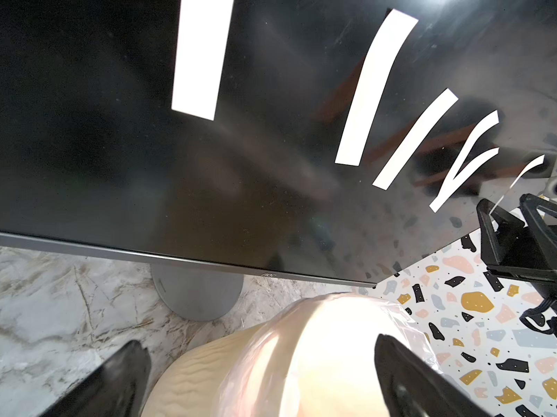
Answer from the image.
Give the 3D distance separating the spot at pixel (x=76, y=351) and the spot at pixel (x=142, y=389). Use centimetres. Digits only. 31.1
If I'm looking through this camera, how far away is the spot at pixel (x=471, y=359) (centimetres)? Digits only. 63.9
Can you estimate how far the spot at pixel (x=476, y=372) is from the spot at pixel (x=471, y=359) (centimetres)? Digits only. 2.7
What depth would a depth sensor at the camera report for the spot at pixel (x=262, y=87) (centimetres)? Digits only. 13.1
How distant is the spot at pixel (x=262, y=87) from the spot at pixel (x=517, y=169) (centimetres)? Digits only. 32.2
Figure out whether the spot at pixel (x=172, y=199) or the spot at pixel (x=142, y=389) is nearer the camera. spot at pixel (x=142, y=389)
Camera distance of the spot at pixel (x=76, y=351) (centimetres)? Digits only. 28.2
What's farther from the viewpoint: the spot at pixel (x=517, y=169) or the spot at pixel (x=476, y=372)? spot at pixel (x=476, y=372)
